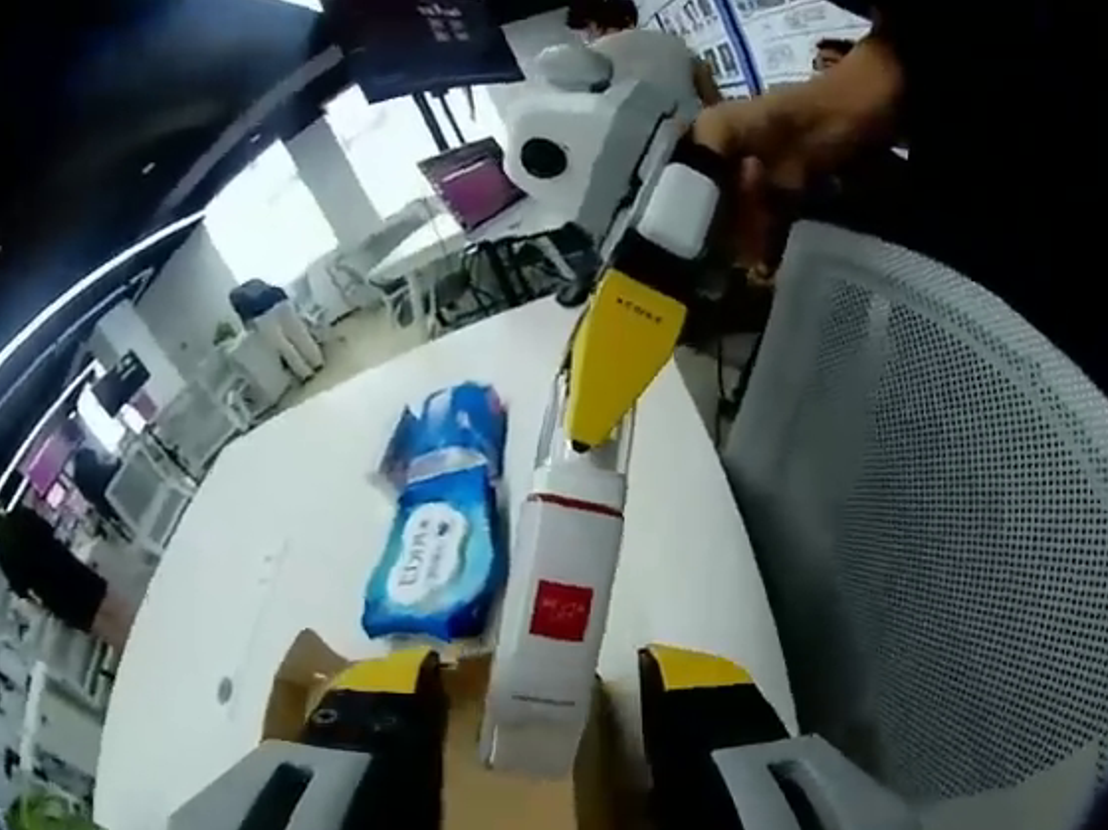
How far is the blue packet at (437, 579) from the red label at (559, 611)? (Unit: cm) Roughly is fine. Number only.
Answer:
26
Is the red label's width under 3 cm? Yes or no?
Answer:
yes
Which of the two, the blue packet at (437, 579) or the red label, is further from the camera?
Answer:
blue packet
